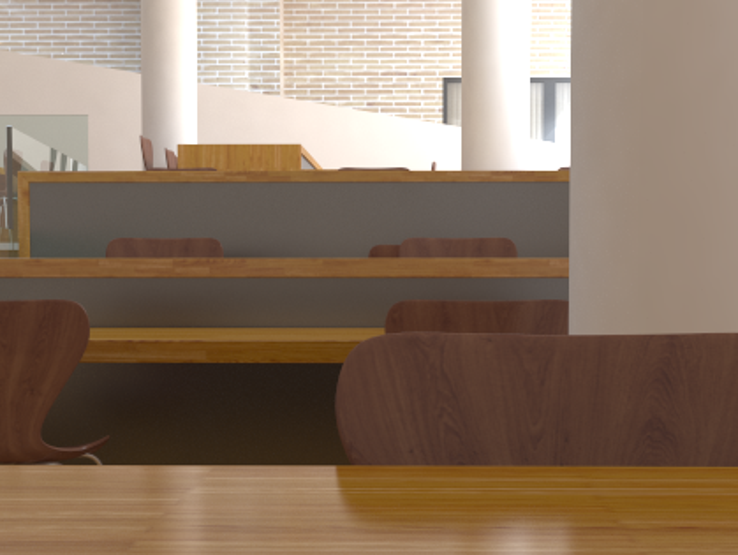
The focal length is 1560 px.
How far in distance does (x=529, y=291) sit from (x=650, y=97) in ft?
5.10

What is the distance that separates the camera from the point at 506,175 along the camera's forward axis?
6.86m

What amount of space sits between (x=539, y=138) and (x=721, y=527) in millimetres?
13448

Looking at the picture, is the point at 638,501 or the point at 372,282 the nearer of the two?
the point at 638,501

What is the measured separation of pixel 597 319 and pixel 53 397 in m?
1.13

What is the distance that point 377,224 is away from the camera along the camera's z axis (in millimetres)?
6887

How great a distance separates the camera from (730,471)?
40.0 inches

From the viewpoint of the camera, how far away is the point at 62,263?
407cm

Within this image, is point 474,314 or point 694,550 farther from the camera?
point 474,314

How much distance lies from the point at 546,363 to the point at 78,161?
847cm

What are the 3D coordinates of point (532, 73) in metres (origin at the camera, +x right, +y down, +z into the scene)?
(1.47, -1.82, 14.10)

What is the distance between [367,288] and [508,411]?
2803mm

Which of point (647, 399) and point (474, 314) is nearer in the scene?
point (647, 399)

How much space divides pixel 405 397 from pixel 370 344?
0.05m

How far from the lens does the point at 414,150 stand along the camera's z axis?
13.9 m

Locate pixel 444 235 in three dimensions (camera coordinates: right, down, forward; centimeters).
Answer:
(33, -18, 688)

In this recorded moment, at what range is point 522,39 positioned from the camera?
31.8ft

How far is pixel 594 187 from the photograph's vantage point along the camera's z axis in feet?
8.57

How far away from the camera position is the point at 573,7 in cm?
270

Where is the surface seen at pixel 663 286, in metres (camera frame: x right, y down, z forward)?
(0.47, 0.01, 2.52)

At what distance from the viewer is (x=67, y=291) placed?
409 centimetres

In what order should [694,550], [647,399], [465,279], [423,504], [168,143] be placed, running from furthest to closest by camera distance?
[168,143]
[465,279]
[647,399]
[423,504]
[694,550]

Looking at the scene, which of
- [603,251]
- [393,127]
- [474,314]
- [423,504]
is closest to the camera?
[423,504]
